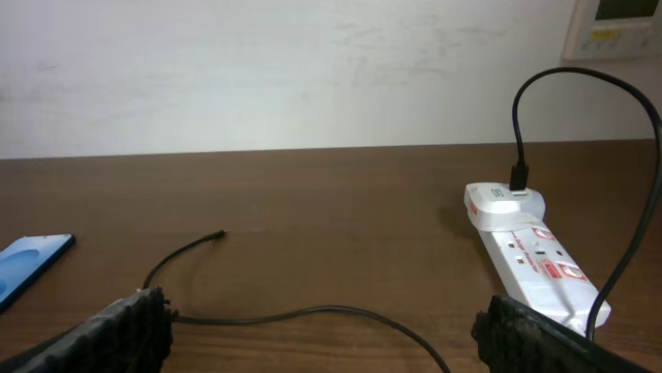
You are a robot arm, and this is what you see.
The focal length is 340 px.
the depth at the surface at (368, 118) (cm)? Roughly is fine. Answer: The camera is 60 cm from the surface at (368, 118).
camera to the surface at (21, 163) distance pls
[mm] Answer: Around 664 mm.
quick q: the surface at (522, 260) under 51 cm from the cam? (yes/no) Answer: Yes
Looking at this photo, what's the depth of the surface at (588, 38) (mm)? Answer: About 491 mm.
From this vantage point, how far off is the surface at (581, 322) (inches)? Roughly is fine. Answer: Close to 10 in.
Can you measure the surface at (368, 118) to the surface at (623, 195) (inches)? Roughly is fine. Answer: Approximately 15 in.
